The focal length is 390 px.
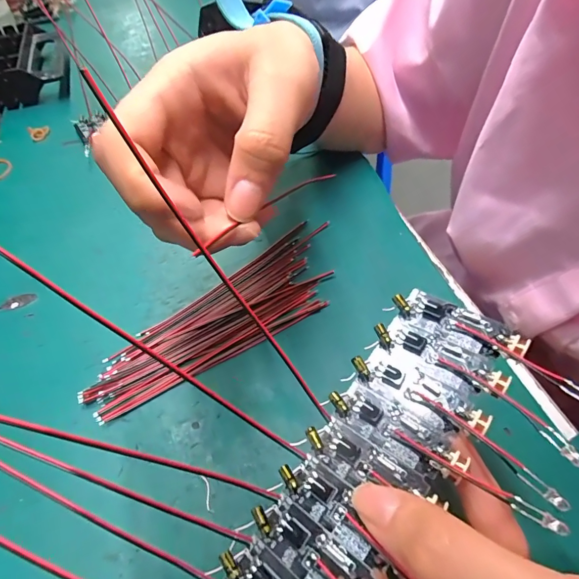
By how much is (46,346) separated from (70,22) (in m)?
0.52

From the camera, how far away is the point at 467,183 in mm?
236

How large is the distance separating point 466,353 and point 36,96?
44.2cm

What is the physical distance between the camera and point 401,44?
10.68 inches

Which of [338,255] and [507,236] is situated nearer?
[507,236]

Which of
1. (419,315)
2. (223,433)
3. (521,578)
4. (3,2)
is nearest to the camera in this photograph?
(521,578)

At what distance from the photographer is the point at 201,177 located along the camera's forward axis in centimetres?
16.4

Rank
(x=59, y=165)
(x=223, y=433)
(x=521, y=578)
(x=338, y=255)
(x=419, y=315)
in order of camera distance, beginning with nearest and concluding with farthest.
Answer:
(x=521, y=578), (x=419, y=315), (x=223, y=433), (x=338, y=255), (x=59, y=165)

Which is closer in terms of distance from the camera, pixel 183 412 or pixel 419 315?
pixel 419 315

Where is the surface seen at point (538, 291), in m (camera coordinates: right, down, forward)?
(0.131, 0.001, 0.221)

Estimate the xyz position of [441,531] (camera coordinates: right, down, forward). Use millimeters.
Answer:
(38, 62, 104)

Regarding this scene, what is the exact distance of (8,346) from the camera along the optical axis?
8.15 inches

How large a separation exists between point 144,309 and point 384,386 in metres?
0.15

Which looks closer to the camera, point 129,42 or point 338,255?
point 338,255

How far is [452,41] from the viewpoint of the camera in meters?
0.24

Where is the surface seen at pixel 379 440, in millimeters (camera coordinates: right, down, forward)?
(30, 52, 138)

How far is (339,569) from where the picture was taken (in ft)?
0.39

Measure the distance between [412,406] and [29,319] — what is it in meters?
0.22

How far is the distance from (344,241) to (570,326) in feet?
0.42

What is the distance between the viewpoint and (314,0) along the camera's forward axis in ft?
2.13

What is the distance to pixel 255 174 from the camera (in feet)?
0.44

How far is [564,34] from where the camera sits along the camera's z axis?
6.55 inches

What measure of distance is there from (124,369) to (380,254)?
0.17 meters
